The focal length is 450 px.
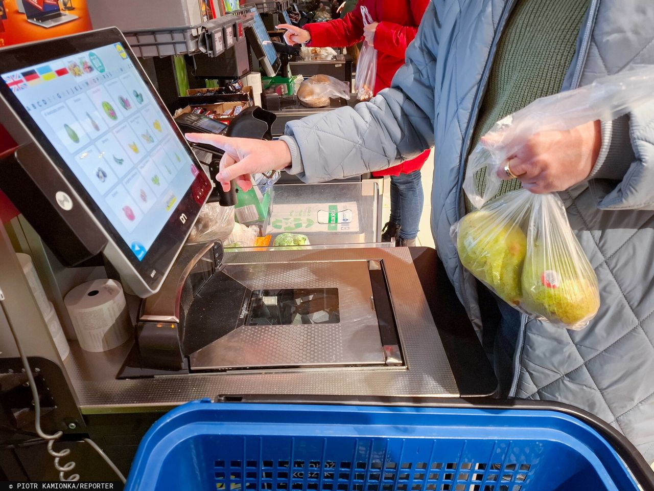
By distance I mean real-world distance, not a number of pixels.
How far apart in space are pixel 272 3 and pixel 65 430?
120 inches

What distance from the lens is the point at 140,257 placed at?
0.65 m

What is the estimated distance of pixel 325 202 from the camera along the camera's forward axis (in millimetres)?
1725

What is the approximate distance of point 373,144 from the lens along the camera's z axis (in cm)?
106

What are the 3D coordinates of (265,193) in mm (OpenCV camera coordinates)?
(-230, -194, 1678)

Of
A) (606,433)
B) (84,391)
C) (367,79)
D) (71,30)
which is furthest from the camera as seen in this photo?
(367,79)

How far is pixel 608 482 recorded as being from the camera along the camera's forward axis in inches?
22.3

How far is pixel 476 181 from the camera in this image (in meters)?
0.85

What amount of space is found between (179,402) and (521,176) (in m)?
0.61

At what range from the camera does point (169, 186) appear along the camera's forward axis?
81 cm

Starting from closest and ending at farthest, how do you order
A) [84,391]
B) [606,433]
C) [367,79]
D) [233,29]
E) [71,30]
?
[606,433] < [84,391] < [71,30] < [233,29] < [367,79]

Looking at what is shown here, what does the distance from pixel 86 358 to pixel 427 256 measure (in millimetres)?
754

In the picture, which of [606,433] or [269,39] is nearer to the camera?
[606,433]

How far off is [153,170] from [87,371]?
37cm

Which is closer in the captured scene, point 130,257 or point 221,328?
point 130,257

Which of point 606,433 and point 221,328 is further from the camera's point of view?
point 221,328

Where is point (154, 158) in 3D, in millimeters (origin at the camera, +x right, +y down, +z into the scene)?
(-303, -152, 786)

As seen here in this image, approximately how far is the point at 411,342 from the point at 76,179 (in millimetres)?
595

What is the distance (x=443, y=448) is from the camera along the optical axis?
25.0 inches

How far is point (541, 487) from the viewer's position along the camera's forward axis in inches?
26.0

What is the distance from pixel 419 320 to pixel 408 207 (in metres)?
1.84

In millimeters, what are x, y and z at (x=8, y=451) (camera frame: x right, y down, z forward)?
(-525, 340, 741)

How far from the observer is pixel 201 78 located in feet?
6.85
